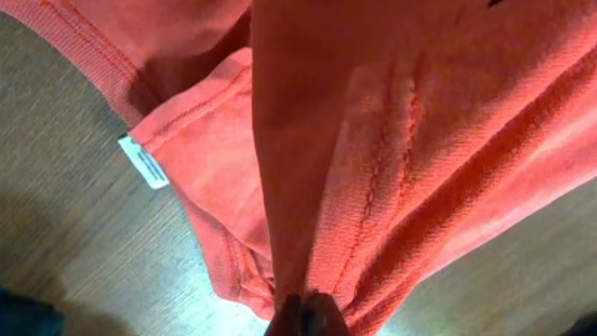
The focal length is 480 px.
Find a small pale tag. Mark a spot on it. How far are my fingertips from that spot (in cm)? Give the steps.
Where the fingertips would meet: pixel (308, 319), depth ≈ 9.5 cm
Small pale tag: pixel (141, 160), depth ≈ 24.5 cm
Forward = object depth - fingertip depth = 24.5 - 9.5 = 15.0 cm
Right of the fingertips ≈ -8.7 cm
Down from the fingertips ≈ -2.8 cm
Distance = √(forward² + right² + down²) = √(15.0² + (-8.7)² + (-2.8)²) = 17.6 cm
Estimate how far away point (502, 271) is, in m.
0.328
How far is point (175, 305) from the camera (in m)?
0.300
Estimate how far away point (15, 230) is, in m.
0.255
